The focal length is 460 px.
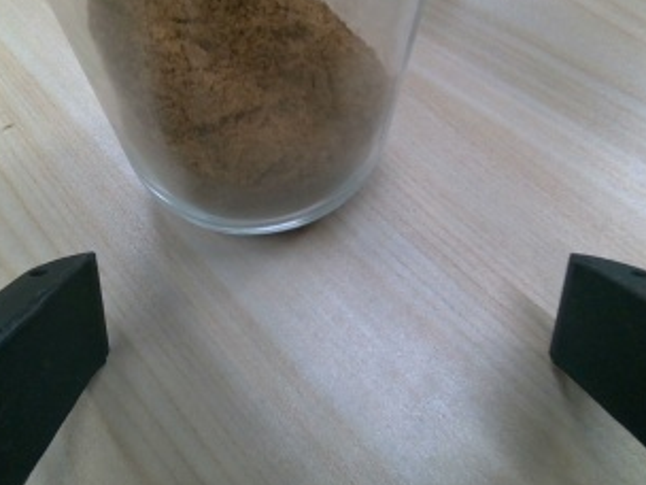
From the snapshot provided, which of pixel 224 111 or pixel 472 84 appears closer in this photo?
pixel 224 111

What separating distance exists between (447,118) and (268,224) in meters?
0.074

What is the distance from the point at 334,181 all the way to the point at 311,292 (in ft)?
0.103

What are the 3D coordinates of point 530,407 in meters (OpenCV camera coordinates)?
(0.051, 0.041, 0.119)

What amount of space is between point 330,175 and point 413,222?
3.6 centimetres

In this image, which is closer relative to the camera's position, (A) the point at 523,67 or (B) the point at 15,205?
(B) the point at 15,205

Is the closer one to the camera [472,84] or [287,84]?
[287,84]

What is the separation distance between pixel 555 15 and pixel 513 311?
0.123m

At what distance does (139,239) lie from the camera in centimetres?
13.3

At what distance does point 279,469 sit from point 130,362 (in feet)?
0.152

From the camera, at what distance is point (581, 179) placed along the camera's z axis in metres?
0.149

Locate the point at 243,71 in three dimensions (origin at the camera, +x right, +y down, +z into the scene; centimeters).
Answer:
(-1.4, -3.1, 8.2)

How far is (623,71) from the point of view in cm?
17.1

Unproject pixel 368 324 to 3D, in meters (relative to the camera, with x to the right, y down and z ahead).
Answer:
(0.012, 0.022, 0.125)

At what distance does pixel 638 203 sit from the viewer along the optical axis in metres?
0.146

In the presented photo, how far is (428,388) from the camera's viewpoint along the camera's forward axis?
11.9 centimetres

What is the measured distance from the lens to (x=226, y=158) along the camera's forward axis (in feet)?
0.334

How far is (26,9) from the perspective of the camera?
173 millimetres

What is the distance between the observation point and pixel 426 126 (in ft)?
0.510

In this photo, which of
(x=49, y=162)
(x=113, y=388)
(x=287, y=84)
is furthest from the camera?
(x=49, y=162)

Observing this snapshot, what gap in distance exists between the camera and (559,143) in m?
0.155

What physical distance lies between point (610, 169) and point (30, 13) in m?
0.217

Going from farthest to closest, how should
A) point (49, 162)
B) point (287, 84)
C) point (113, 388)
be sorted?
point (49, 162)
point (113, 388)
point (287, 84)
